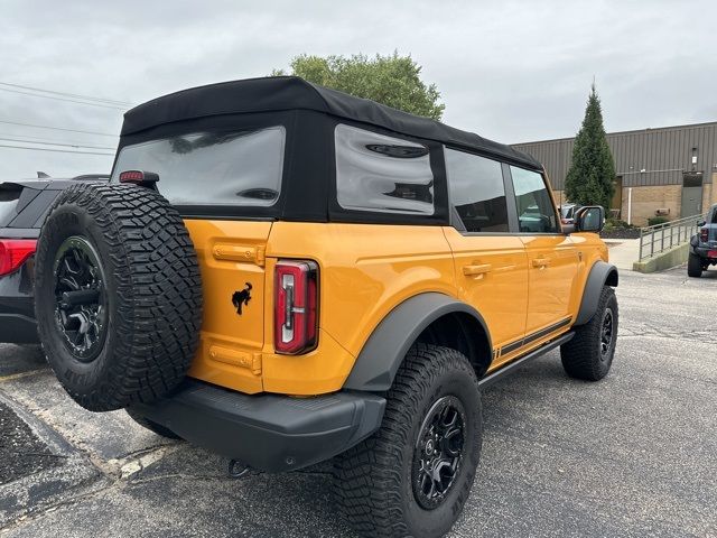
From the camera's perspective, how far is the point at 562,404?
4.07 metres

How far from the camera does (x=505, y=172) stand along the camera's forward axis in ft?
11.3

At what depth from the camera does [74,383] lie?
6.82ft

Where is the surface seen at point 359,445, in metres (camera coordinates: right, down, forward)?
(0.00, 0.70, 2.09)

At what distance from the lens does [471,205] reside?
296 centimetres

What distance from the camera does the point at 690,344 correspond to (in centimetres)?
602

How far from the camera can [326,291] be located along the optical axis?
6.22 ft

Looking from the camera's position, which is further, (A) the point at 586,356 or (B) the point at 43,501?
(A) the point at 586,356

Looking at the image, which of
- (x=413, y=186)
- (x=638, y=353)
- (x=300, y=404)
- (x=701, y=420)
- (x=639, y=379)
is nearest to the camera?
(x=300, y=404)

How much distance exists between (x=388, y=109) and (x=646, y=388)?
3.54 meters

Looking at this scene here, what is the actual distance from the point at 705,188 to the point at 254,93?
3353cm

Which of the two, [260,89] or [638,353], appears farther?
[638,353]

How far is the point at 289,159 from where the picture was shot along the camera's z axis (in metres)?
2.03

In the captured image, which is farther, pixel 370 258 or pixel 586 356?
pixel 586 356

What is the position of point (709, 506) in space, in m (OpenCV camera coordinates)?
(1.78, 1.20, 2.66)

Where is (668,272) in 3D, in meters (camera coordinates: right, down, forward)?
(8.29, 0.10, 14.08)

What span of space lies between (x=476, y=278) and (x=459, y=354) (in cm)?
48

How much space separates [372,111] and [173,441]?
236 centimetres

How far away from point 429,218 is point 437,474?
1190 mm

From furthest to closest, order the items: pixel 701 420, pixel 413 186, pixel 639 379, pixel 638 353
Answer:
pixel 638 353, pixel 639 379, pixel 701 420, pixel 413 186

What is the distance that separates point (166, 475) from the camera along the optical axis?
288 centimetres

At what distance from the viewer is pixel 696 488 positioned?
2.84 m

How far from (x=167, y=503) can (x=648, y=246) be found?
1746 centimetres
